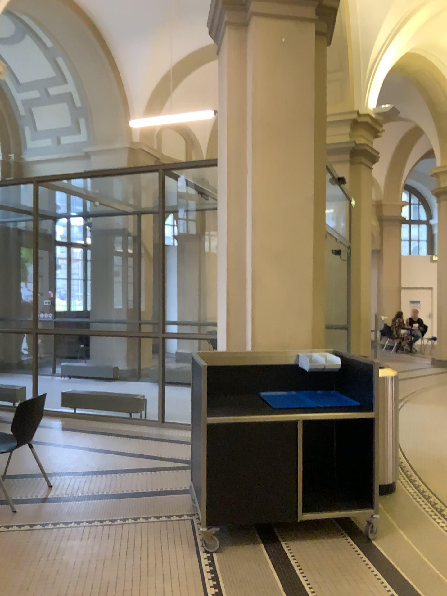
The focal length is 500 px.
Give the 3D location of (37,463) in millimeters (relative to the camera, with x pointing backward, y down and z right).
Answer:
(-4383, 1465, -1642)

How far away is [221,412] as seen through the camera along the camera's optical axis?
11.8 feet

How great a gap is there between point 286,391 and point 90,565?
179 centimetres

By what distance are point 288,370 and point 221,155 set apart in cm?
191

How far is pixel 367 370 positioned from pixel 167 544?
5.81 ft

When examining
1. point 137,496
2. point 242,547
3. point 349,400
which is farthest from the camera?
point 137,496

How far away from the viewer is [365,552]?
10.3ft

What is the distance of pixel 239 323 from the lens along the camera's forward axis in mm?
4258

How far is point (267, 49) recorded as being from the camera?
4121 millimetres

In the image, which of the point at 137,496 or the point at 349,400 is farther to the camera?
the point at 137,496

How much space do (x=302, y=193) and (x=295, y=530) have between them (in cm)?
258

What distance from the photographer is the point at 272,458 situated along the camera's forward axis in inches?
130

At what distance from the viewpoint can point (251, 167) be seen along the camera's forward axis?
163 inches

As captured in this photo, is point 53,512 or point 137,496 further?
point 137,496

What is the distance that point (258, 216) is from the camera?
4109mm

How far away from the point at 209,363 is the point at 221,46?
2.71 metres

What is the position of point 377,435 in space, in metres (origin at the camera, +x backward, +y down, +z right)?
(-3.52, 0.98, 1.07)

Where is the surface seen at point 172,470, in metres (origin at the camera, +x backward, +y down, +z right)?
(-4.59, 1.60, -0.48)

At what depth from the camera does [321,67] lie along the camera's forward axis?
13.8 ft

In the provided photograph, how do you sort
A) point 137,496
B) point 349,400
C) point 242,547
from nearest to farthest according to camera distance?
1. point 242,547
2. point 349,400
3. point 137,496

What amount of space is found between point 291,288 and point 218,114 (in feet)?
5.39

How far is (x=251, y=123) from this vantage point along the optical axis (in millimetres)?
4145

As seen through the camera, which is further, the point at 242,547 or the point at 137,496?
the point at 137,496
